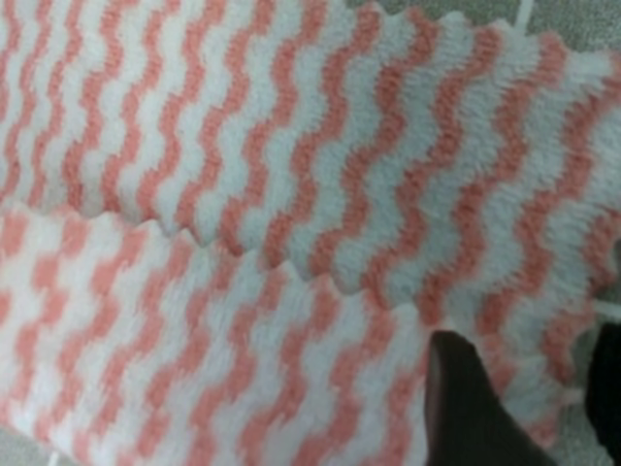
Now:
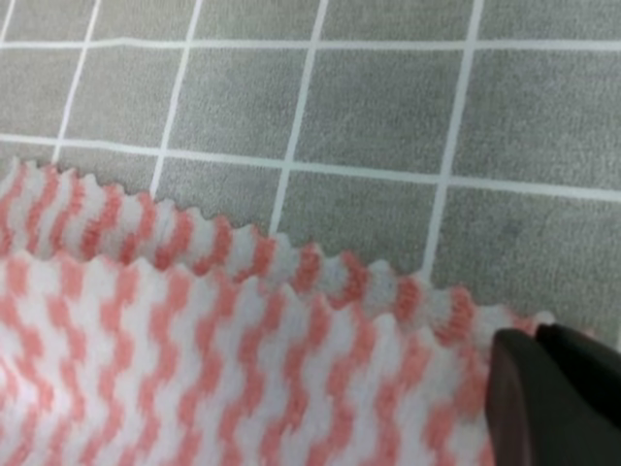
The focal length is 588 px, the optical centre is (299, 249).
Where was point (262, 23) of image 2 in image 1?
out of view
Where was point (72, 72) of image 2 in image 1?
out of view
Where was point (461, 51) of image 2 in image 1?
out of view
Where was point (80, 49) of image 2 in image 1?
out of view
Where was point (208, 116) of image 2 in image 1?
out of view
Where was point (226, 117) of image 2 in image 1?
out of view
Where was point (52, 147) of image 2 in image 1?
out of view
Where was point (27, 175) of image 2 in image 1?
out of view
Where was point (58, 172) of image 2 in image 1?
out of view
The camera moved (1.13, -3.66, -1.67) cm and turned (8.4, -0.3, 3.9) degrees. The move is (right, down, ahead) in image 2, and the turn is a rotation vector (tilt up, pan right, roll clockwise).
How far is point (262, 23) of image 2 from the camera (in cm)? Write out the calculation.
Same point in image 1: out of view, so can't triangulate
Depth by eye ≈ 19.4 cm
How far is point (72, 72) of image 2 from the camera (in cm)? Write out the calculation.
Same point in image 1: out of view, so can't triangulate
Depth by eye ≈ 22.5 cm
